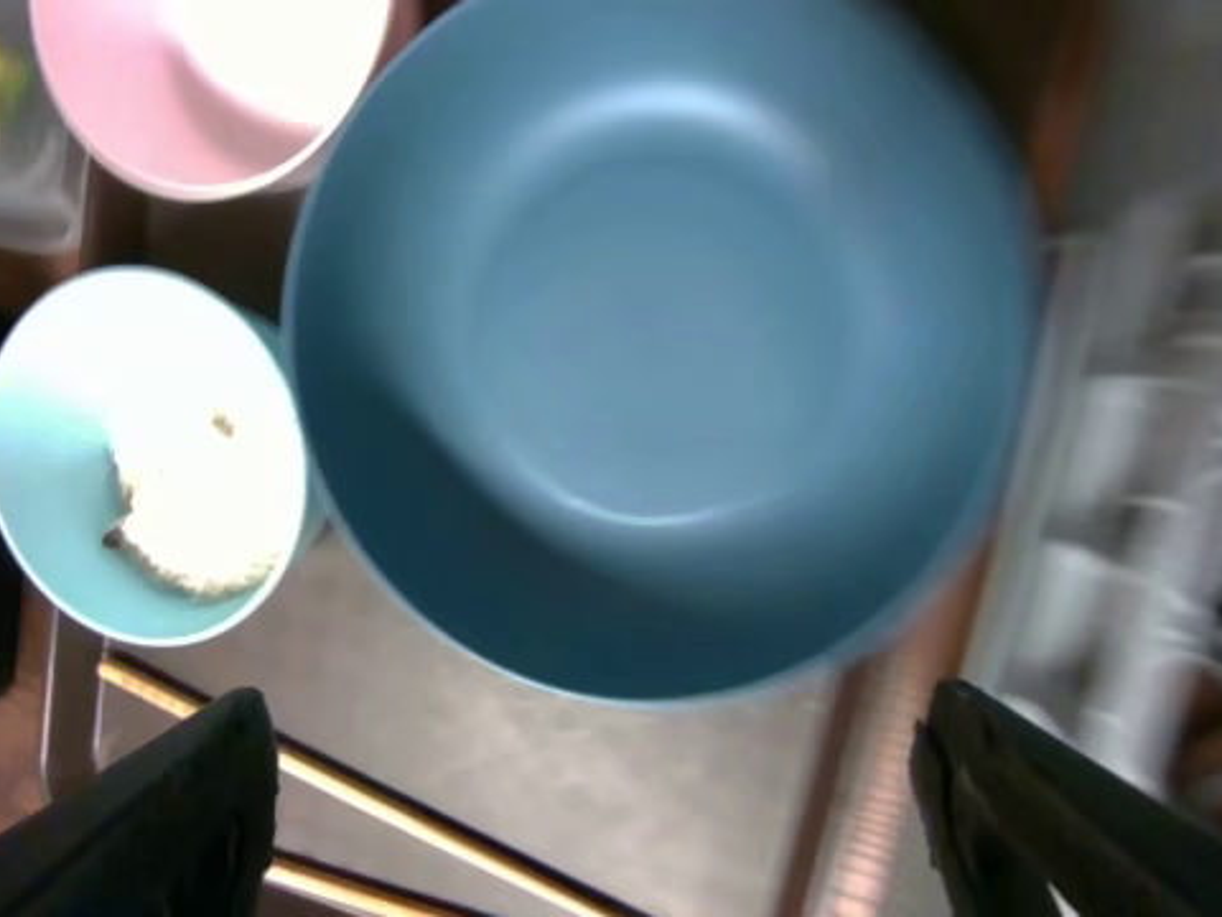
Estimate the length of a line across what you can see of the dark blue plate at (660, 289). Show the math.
Real span ≈ 19.9 cm
Opposite edges: (294, 350), (1027, 350)
Span in pixels = 1027 - 294 = 733 px
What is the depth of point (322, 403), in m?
0.248
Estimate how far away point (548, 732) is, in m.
0.291
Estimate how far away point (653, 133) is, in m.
0.252
